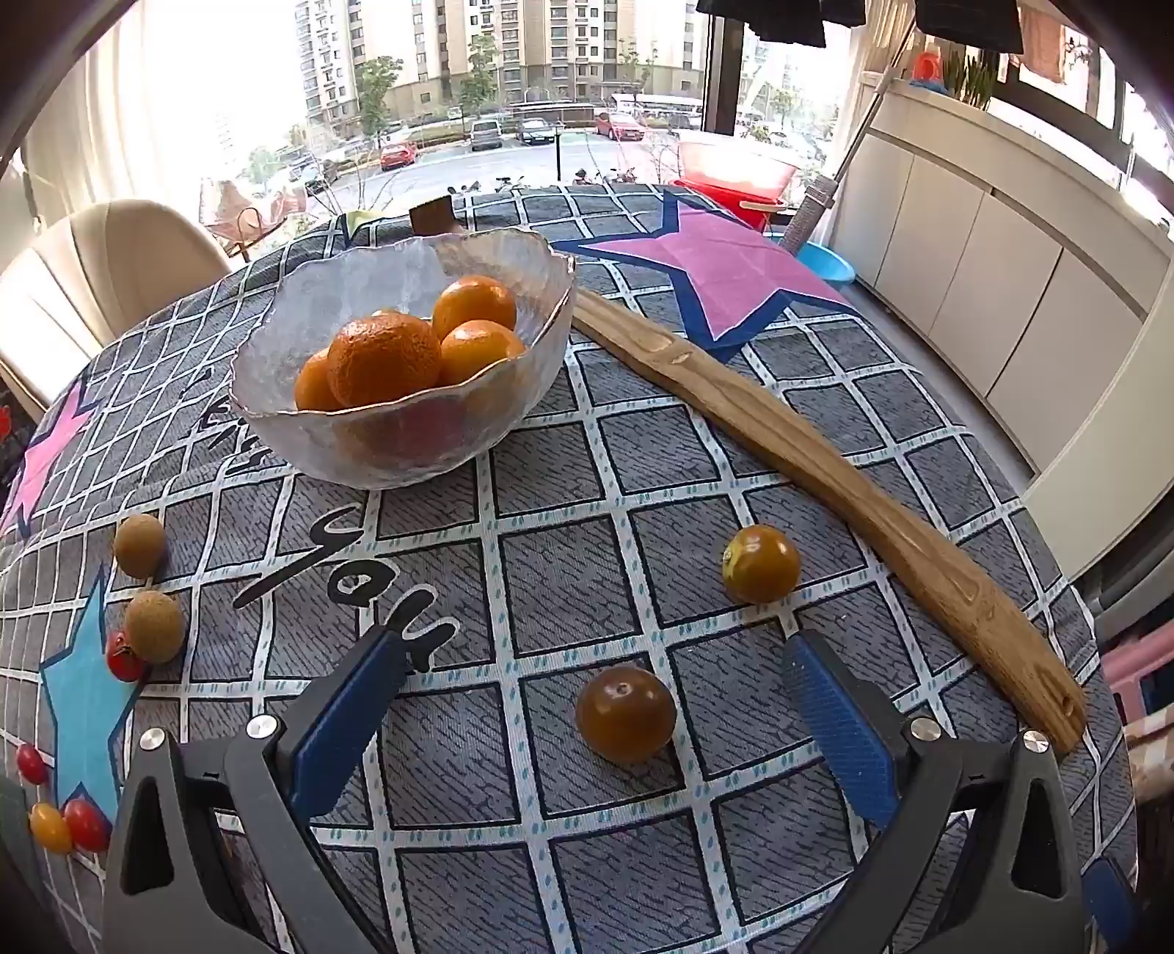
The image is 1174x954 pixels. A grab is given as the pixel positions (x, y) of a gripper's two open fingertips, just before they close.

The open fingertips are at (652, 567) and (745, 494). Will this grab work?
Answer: No

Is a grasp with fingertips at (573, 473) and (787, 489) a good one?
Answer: No

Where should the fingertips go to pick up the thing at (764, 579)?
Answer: [[654, 567], [840, 578]]

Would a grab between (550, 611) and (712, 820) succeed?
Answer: Yes

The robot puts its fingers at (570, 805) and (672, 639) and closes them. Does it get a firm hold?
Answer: Yes

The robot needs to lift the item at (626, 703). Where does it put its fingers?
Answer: [[539, 680], [707, 754]]

